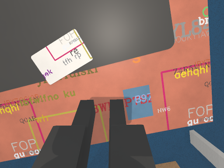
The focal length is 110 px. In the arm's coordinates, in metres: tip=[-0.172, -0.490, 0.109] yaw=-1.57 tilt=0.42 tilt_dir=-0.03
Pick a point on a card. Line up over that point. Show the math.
Card: at (62, 57)
Spot straight below the gripper: (106, 88)
Offset right in the picture ~ -0.069 m
Offset up in the picture ~ 0.053 m
Picture right, in the arm's axes = (cos(yaw), sin(yaw)) = (cos(-1.57), sin(-1.57)) = (0.001, -1.000)
Picture up, in the arm's axes = (-sin(yaw), cos(yaw)) = (1.000, 0.001)
Move = offset right * picture right + offset up * picture up = -0.069 * (0.001, -1.000) + 0.053 * (1.000, 0.001) = (0.053, 0.069) m
New position = tip + move = (-0.172, -0.490) + (0.053, 0.069) = (-0.119, -0.421) m
Length of the move = sqrt(0.053**2 + 0.069**2) = 0.087 m
Already lined up (within 0.02 m)? 0.087 >= 0.02, so no
